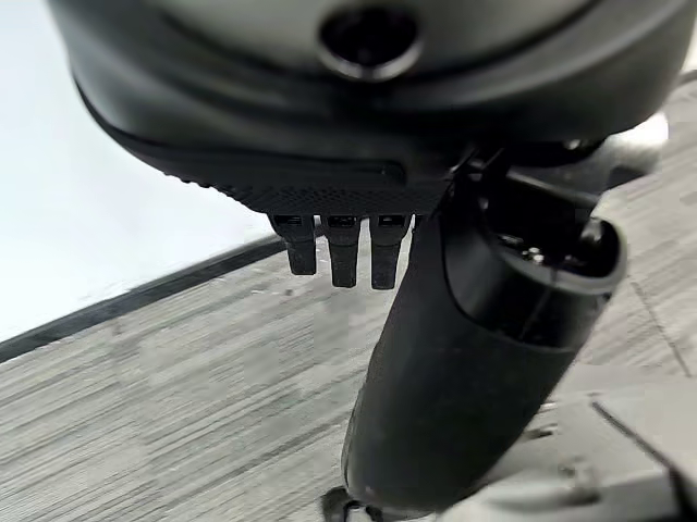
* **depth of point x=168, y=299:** 54.4 cm
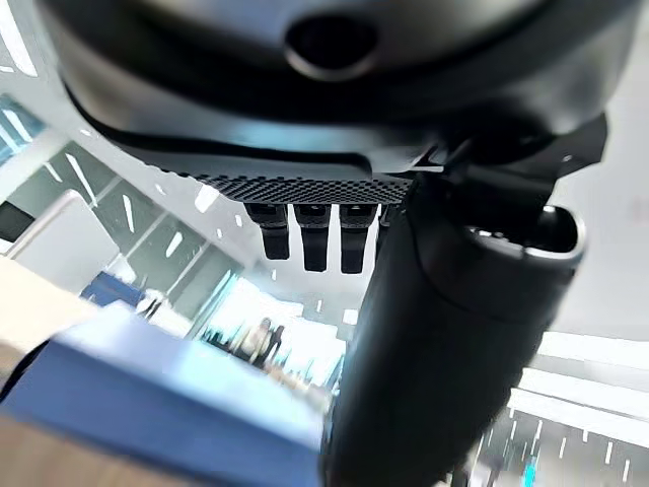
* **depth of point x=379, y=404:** 6.9 cm
